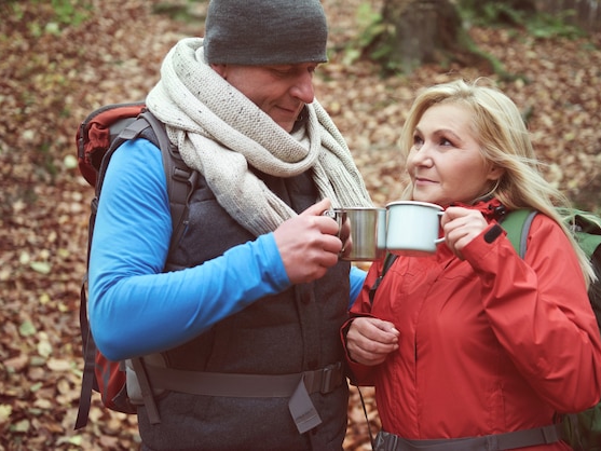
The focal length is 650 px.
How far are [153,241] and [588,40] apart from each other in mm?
12163

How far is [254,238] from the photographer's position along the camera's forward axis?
7.32 ft

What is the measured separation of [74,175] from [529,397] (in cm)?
667

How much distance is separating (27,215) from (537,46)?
363 inches

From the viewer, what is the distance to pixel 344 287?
8.36ft

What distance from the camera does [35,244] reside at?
6.54 meters

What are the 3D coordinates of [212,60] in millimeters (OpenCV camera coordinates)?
(-312, -581, 2306)

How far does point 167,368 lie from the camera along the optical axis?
226cm

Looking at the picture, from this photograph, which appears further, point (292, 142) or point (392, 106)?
point (392, 106)

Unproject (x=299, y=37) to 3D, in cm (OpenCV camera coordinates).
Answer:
(0, -64, 223)

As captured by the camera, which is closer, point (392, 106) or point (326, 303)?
point (326, 303)

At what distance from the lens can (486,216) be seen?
2363 millimetres

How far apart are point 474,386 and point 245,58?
1.35 m

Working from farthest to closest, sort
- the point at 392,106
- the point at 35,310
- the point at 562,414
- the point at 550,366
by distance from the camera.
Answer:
the point at 392,106, the point at 35,310, the point at 562,414, the point at 550,366

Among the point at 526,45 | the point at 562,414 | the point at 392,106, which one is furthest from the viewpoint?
the point at 526,45

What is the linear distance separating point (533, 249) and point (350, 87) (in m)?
8.36

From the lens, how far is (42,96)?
8851 mm

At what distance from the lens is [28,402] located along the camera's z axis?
476 cm

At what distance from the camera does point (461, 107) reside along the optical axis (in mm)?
2486

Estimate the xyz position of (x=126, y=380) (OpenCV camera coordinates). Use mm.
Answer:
(-651, 580, 2448)

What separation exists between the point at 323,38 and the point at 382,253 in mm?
793

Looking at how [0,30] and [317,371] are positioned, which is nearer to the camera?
[317,371]

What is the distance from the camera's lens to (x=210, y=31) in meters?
2.29
